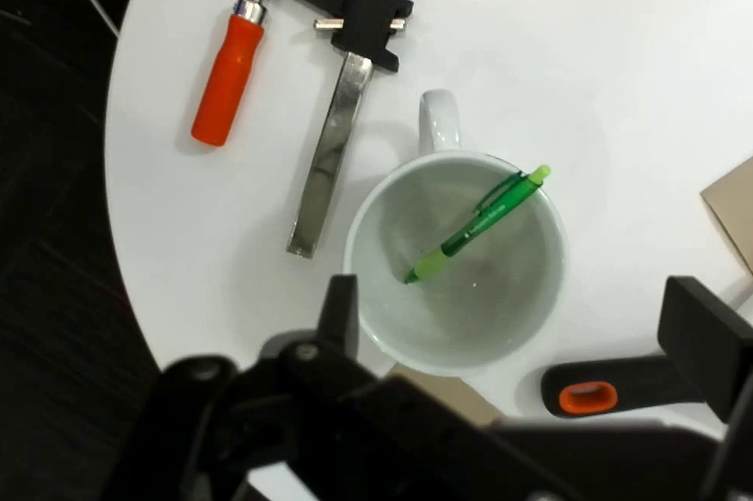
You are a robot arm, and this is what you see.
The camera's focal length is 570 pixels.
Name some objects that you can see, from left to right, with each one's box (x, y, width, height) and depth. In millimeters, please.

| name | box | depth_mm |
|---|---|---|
| white mug | [343, 89, 224, 286] | 352 |
| green pen | [404, 165, 147, 119] | 300 |

